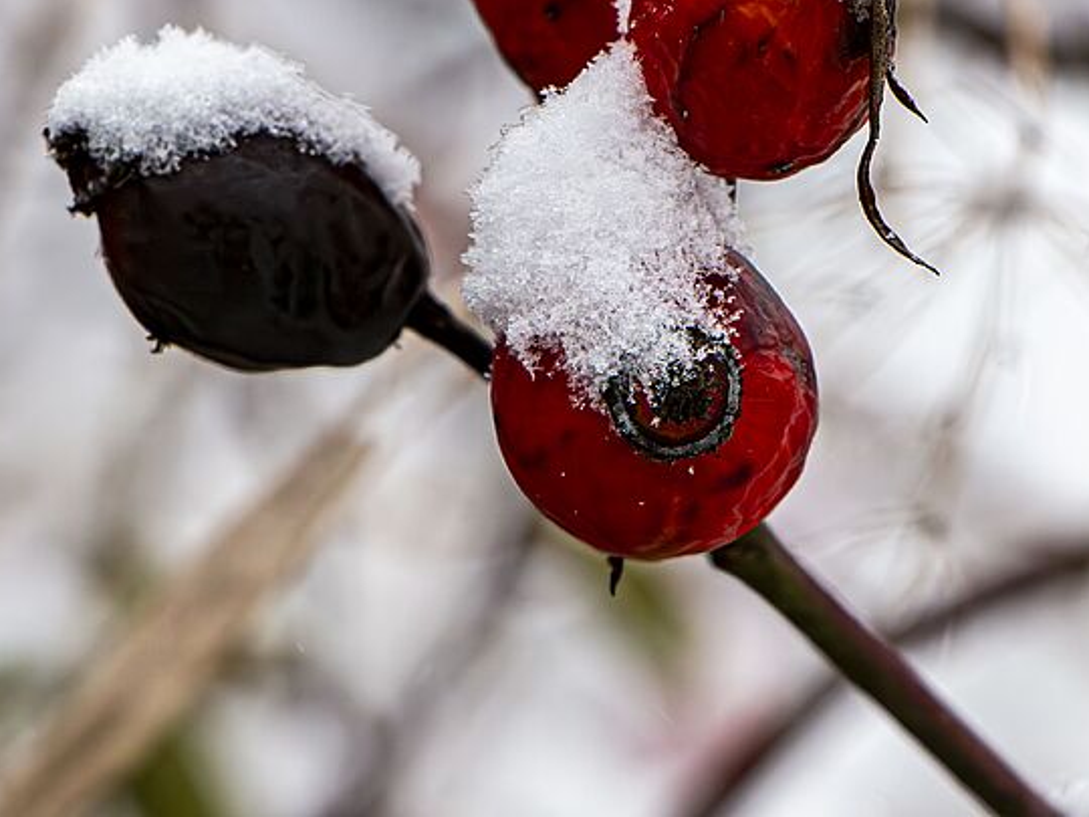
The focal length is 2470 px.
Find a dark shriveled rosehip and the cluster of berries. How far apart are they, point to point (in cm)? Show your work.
Dark shriveled rosehip: pixel (257, 251), depth: about 10.0 cm
Cluster of berries: pixel (591, 180), depth: about 9.6 cm
Difference across the image: about 1.4 cm
Depth difference = 10.0 - 9.6 = 0.4 cm
Distance = sqrt(difference across the image^2 + depth difference^2) = sqrt(1.4^2 + 0.4^2) = 1.5 cm
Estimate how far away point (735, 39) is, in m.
0.094
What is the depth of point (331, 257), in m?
0.101
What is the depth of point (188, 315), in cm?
10.0
